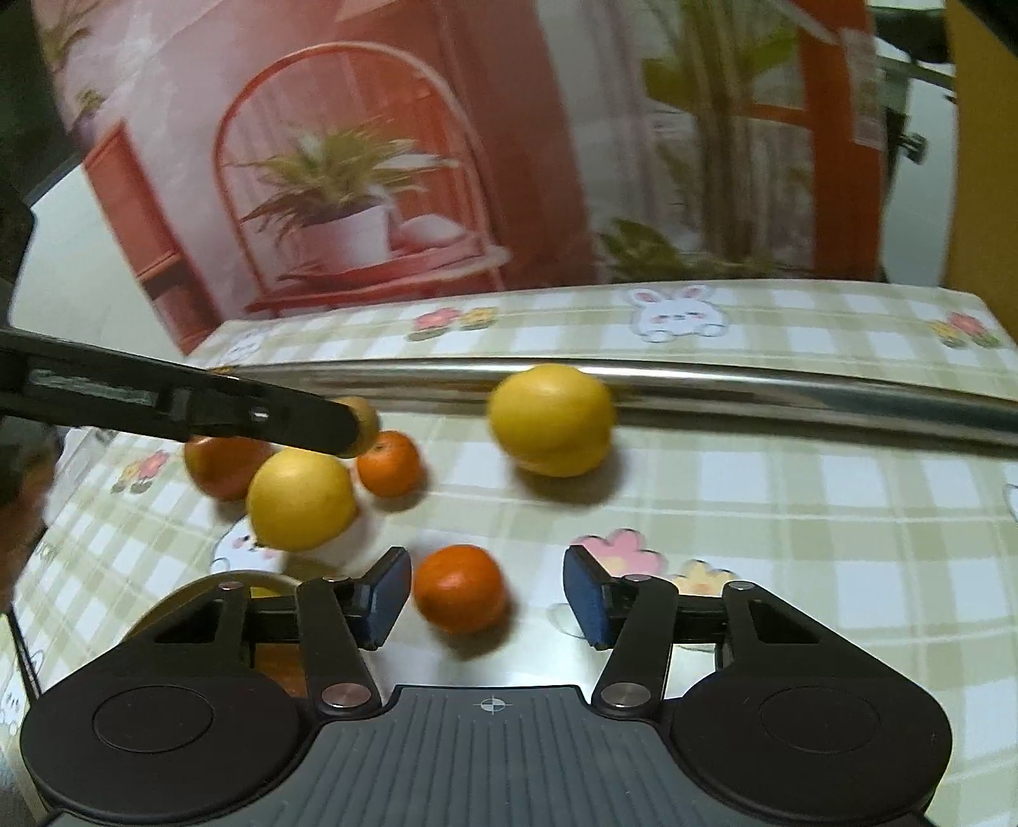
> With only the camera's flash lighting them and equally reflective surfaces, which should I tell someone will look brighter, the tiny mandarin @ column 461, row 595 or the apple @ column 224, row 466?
The tiny mandarin.
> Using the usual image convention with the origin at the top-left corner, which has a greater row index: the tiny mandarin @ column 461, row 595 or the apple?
The tiny mandarin.
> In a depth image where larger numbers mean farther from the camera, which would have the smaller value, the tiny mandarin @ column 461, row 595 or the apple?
The tiny mandarin.
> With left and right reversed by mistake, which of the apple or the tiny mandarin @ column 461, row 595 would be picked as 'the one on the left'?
The tiny mandarin.
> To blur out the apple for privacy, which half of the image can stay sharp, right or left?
Right.
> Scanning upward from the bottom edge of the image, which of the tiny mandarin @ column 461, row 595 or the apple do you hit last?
The apple.
